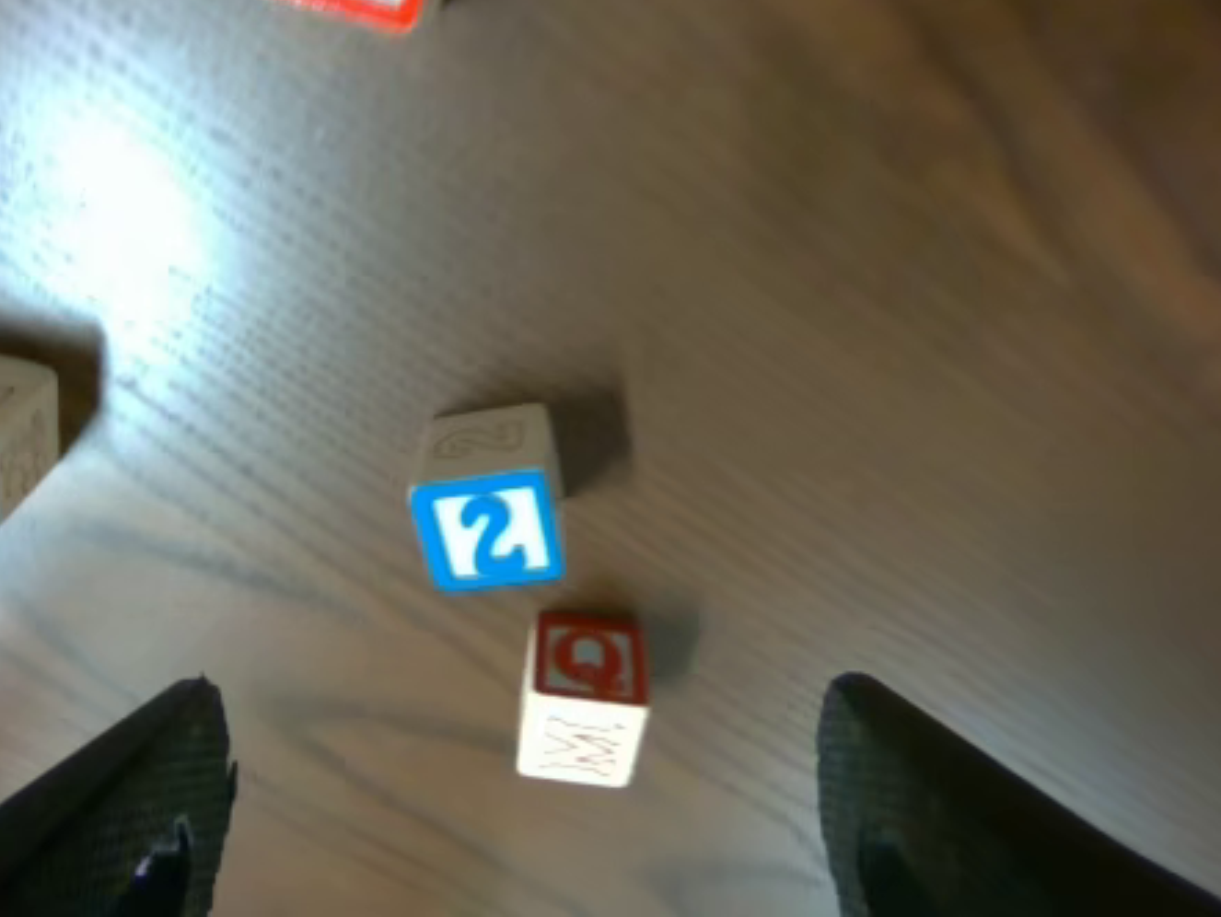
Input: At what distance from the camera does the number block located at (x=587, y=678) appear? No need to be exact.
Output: 23 centimetres
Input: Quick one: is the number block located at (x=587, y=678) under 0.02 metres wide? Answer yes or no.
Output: no
